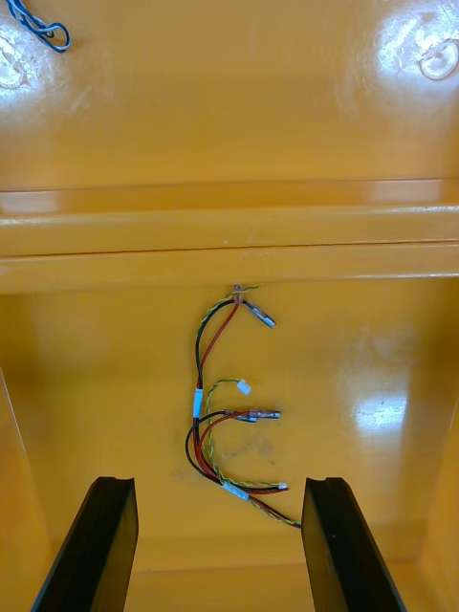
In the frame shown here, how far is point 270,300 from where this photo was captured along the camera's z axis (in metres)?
0.222

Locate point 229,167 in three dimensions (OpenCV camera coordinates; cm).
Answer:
(0.4, -7.1, 19.5)

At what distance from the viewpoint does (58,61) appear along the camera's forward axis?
173mm

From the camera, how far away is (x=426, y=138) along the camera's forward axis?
0.635 feet

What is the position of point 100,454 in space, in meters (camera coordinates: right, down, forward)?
(-0.083, 0.103, 0.260)

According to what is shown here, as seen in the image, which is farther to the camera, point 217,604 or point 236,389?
point 217,604

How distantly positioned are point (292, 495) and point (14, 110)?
29.9 centimetres

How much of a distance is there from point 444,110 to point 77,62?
0.181m

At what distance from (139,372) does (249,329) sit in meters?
0.074

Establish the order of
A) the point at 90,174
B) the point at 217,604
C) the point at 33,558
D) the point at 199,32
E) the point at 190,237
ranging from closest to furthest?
the point at 190,237 < the point at 199,32 < the point at 90,174 < the point at 33,558 < the point at 217,604

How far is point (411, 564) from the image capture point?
0.308 metres

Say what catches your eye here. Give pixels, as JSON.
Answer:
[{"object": "red-and-yellow cable", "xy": [218, 414]}]

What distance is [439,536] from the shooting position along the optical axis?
28.7cm

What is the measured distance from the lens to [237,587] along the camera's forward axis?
0.300 m

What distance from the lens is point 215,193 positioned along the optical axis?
0.192 m

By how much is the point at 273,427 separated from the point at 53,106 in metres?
0.227

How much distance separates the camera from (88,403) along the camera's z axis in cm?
24.4

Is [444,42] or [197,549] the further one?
[197,549]
